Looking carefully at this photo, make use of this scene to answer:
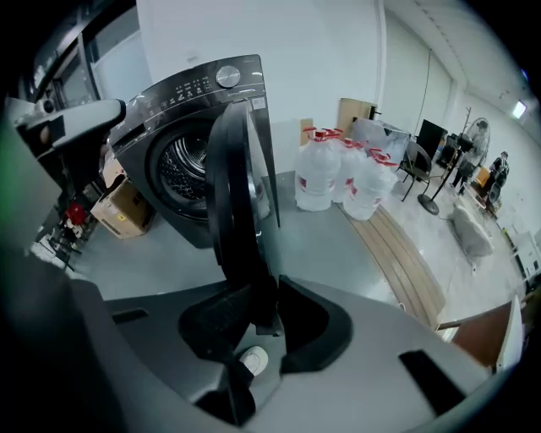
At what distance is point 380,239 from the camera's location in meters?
0.780

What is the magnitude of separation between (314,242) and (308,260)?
5.28 inches

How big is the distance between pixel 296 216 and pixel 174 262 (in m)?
0.960

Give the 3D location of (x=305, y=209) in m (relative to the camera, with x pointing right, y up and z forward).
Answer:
(0.256, 0.041, 0.914)

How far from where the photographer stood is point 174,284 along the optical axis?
66.1 cm

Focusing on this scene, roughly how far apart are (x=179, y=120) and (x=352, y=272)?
104.9 centimetres

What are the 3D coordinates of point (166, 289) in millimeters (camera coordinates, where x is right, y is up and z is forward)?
(-695, -498, 632)

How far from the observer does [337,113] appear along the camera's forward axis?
111.9 centimetres

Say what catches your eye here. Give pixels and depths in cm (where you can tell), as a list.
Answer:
- door (237, 194)
- drum (183, 165): 75.0 cm
- grey floor (330, 246): 75.5 cm
- white shoe (251, 361)
- dark front-loading washing machine (183, 110)
- cardboard box (128, 206)

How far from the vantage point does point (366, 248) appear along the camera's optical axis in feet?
2.429

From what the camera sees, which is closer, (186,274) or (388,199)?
(186,274)

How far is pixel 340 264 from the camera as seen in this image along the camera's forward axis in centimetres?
67.8

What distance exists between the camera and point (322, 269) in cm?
66.8

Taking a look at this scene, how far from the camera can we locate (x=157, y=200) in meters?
0.466

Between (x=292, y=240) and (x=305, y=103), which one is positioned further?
(x=305, y=103)

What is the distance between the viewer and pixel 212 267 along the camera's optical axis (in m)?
0.746

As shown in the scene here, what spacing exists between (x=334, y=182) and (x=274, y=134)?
713mm
